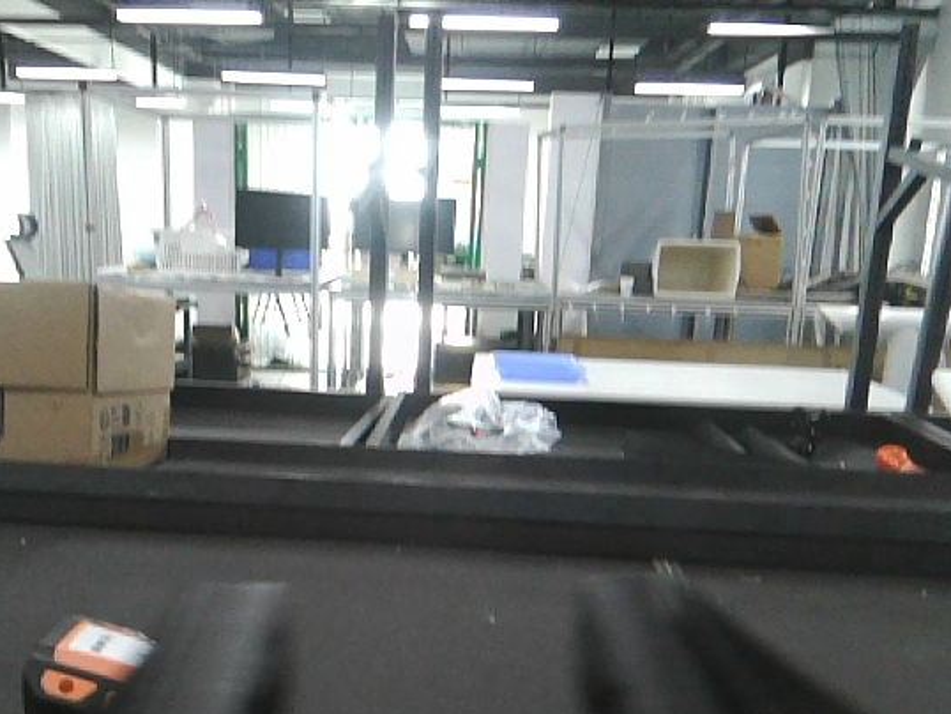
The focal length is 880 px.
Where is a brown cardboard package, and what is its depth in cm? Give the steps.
Pixel: (39, 372)
Edges: (7, 459), (15, 286)
Size in pixels = sqrt((15 - 7)**2 + (459 - 286)**2) = 173 px
Physical size ~ 21.0 cm
Depth = focal length * physical size / size in pixels = 880 * 21.0 / 173 = 106.8 cm
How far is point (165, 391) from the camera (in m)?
1.27
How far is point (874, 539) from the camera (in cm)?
96.9
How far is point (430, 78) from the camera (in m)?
2.27
